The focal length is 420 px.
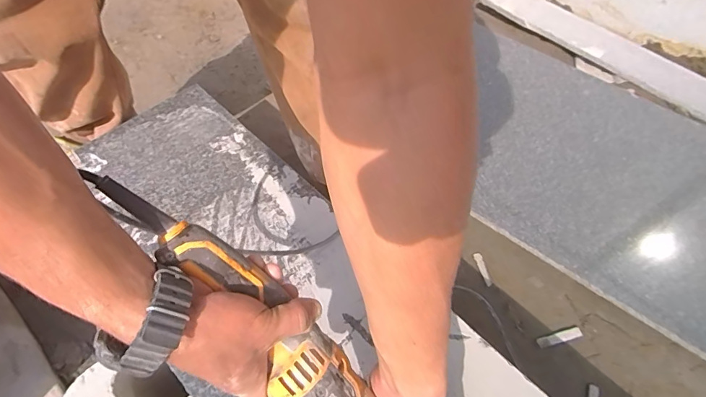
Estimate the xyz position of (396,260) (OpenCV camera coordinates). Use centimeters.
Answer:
(2.5, 3.6, 24.2)

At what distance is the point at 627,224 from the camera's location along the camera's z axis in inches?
29.59

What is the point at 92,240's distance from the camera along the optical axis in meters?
0.235

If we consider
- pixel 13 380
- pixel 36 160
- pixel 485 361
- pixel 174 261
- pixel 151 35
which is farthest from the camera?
pixel 151 35

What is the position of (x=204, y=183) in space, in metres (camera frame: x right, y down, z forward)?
(-0.221, -0.022, 0.613)

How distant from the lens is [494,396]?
1.511ft

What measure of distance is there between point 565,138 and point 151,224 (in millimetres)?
823

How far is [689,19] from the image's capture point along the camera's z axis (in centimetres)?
91.0

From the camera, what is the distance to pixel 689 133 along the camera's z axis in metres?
0.861

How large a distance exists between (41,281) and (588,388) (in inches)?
28.41

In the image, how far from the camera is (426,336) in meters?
0.276

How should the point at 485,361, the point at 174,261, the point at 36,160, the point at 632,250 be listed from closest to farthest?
the point at 36,160, the point at 174,261, the point at 485,361, the point at 632,250

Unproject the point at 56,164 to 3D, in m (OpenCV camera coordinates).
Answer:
(-0.170, -0.019, 0.234)

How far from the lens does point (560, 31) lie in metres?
1.028

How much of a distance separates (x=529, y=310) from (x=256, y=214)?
484 millimetres

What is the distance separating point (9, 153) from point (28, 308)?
63.3 centimetres

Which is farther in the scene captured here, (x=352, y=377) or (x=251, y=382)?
(x=352, y=377)

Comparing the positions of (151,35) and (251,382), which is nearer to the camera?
(251,382)

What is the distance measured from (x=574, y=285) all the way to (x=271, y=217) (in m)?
0.536

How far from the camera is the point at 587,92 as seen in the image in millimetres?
915

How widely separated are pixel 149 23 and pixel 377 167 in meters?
1.139

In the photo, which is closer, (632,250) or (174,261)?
(174,261)

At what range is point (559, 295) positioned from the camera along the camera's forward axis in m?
0.724
